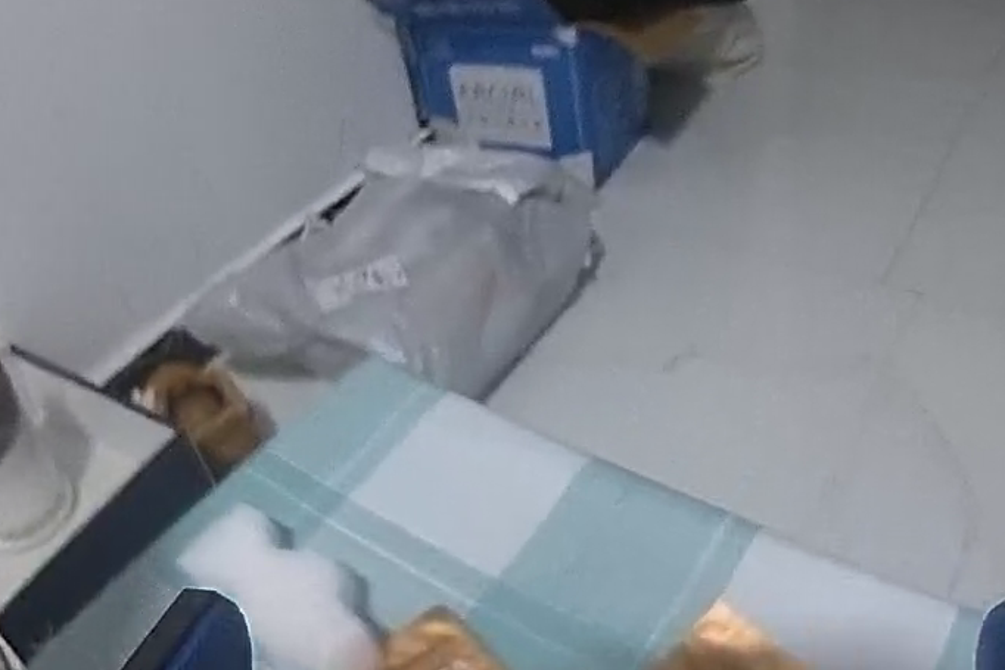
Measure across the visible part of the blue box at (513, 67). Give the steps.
Actual size ≈ 40.4 cm
Endpoints: (397, 29), (647, 112)
Apparent size = √((647 − 397)² + (112 − 29)²) = 263 px
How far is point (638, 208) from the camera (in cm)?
129.4
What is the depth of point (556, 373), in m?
1.038
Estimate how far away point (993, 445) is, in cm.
88.0
